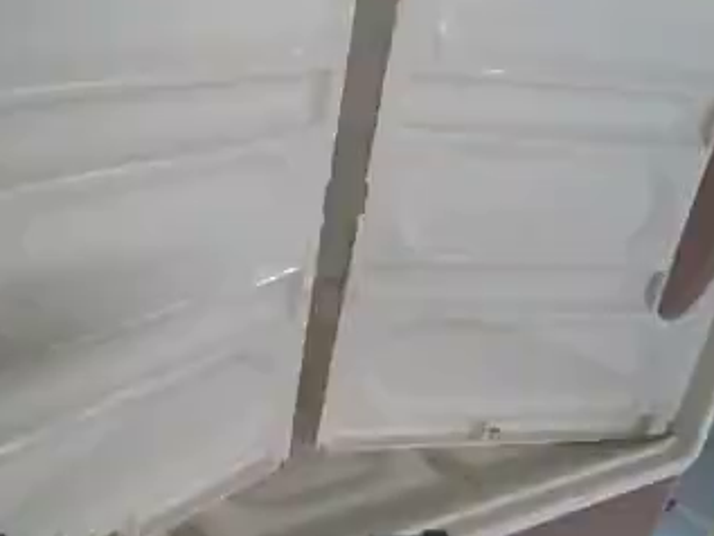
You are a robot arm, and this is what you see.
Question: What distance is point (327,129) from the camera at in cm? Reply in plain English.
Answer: 36.2 centimeters or so.

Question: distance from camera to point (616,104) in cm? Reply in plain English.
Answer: I'd say 41.1 centimeters.

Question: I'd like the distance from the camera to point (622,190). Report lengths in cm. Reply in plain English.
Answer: I'd say 43.2 centimeters.

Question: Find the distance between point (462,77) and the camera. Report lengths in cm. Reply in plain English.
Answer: The depth is 37.5 centimeters.

